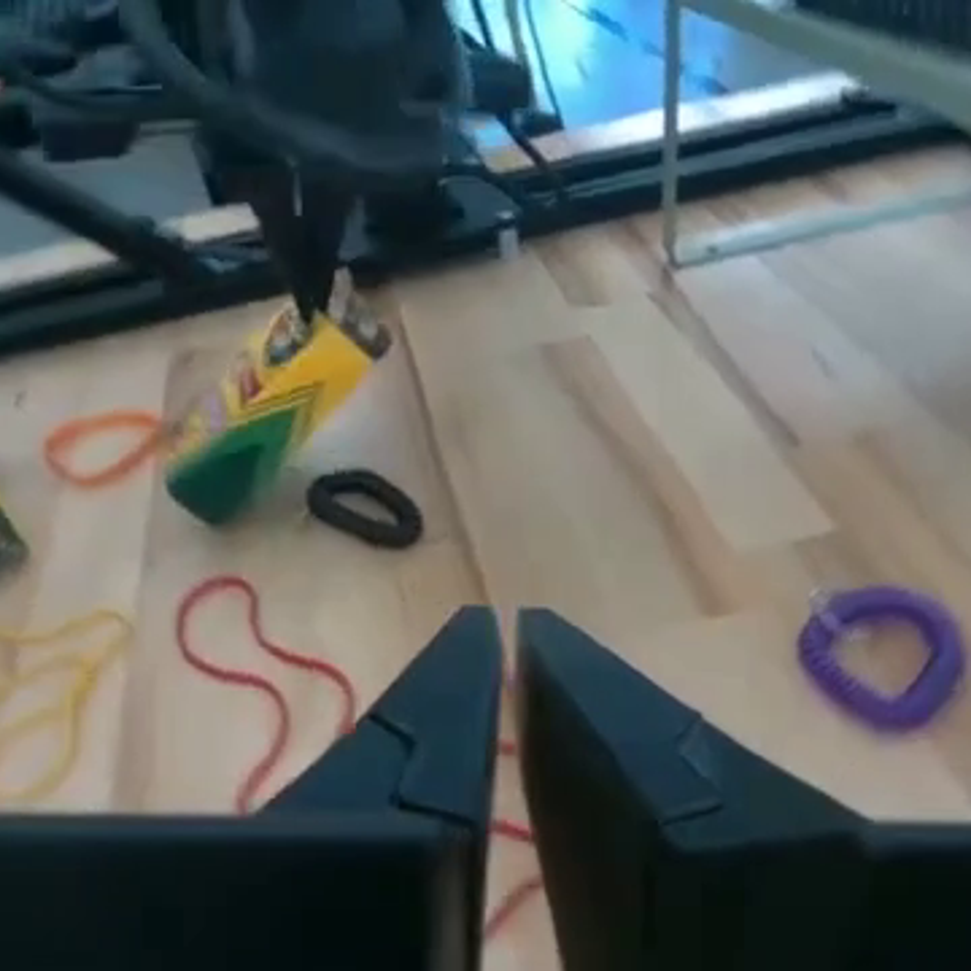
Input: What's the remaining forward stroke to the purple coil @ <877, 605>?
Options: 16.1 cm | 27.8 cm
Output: 16.1 cm
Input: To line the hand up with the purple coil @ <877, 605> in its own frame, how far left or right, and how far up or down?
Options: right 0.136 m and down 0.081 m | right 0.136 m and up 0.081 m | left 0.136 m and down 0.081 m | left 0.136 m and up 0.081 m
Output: right 0.136 m and down 0.081 m
